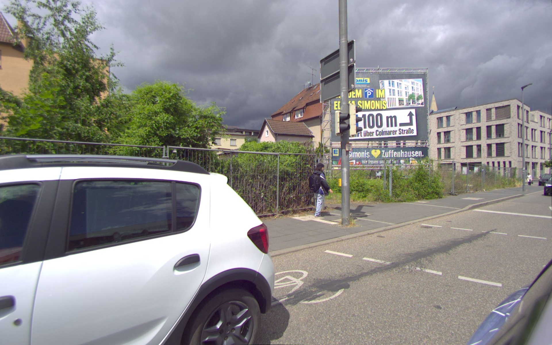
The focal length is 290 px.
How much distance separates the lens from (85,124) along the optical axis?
8121 millimetres

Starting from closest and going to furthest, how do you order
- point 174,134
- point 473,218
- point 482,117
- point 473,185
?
point 174,134, point 473,218, point 473,185, point 482,117

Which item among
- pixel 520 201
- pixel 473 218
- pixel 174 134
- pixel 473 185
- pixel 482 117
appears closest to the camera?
pixel 174 134

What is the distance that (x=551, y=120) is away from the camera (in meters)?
64.2

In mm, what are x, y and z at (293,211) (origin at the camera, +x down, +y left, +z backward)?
(1356, -701, -9588)

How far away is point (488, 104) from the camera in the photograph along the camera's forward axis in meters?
55.0

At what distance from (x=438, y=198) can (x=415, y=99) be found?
652cm

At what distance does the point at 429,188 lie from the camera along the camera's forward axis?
14.5 m

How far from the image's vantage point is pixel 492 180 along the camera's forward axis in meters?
25.7

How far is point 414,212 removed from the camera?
998 centimetres

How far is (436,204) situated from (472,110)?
58225 millimetres

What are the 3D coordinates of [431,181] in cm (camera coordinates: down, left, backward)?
(62, -818, -1465)

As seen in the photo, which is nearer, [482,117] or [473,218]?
[473,218]

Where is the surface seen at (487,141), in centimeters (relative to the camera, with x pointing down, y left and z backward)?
(-517, -4154, -5510)

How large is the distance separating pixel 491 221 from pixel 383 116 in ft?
31.9

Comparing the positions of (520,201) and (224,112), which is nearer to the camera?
(224,112)

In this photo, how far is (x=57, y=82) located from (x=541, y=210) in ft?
53.2

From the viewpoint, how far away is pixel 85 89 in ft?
25.2

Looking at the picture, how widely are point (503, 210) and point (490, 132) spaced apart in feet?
182

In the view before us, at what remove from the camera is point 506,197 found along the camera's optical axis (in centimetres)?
1509

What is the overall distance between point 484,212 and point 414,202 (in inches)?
105

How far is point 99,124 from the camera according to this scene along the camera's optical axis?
8.03 m

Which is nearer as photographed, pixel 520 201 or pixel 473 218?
pixel 473 218
